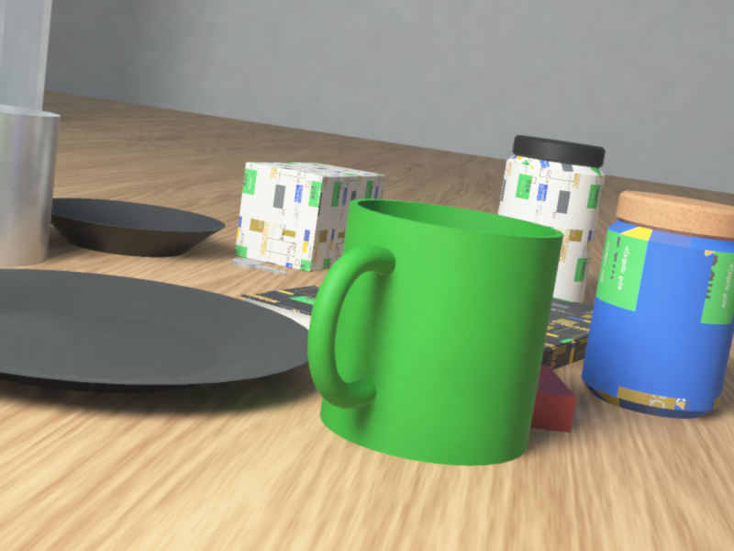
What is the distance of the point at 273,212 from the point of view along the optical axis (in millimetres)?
814

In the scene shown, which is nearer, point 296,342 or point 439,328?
point 439,328

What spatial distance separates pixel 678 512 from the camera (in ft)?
1.32

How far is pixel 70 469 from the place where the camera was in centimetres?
35.8

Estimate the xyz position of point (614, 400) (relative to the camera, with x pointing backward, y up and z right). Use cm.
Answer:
(-54.2, -6.3, 12.4)

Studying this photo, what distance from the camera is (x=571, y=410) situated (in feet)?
1.59

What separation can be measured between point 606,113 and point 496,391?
3034mm

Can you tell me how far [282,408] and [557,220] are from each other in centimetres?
36.8

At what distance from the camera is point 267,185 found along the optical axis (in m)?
0.81

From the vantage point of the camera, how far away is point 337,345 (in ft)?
1.44

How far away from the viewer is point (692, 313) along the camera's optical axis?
52.2 centimetres

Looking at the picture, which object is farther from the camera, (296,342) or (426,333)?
(296,342)

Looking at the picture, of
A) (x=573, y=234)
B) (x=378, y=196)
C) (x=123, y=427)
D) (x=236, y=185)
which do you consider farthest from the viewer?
(x=236, y=185)

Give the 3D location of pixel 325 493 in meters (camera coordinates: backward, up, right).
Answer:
(-0.370, -0.074, -0.014)

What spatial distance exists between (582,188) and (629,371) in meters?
0.26

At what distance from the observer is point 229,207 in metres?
1.14

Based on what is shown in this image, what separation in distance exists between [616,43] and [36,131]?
2.86 meters
